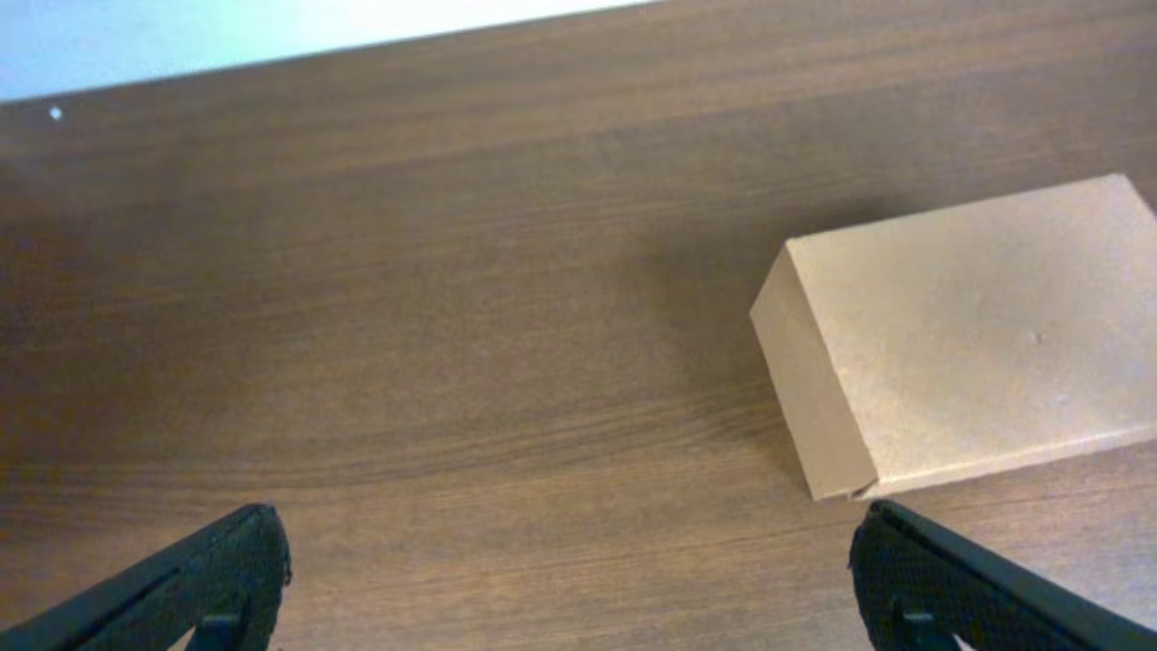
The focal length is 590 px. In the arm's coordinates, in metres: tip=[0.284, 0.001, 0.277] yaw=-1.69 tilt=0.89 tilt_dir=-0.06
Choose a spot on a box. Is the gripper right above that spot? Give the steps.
Box: at (953, 322)
Where the gripper would land: (612, 580)
Gap right in the image ≈ 0.178 m
Gap up in the image ≈ 0.118 m
Image right, in the arm's axes = (cos(yaw), sin(yaw)) = (cos(-1.69), sin(-1.69)) = (-0.119, -0.993)
Image up, in the arm's axes = (-sin(yaw), cos(yaw)) = (0.993, -0.119)
Move = gap right · image right + gap up · image up = 0.178 · (-0.119, -0.993) + 0.118 · (0.993, -0.119) = (0.096, -0.191) m
Goal = tip + move = (0.284, 0.001) + (0.096, -0.191) = (0.380, -0.190) m
Length of the move = √(0.096² + (-0.191)²) = 0.214 m
Lined up (within 0.02 m)? 0.214 ≥ 0.02, so no
